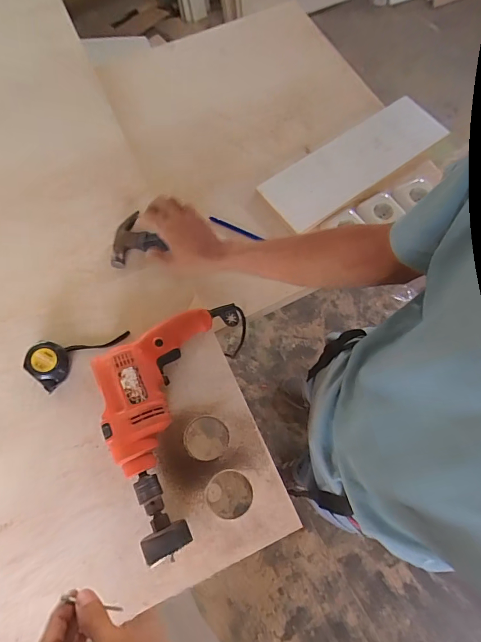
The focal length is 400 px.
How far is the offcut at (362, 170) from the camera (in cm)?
80.2
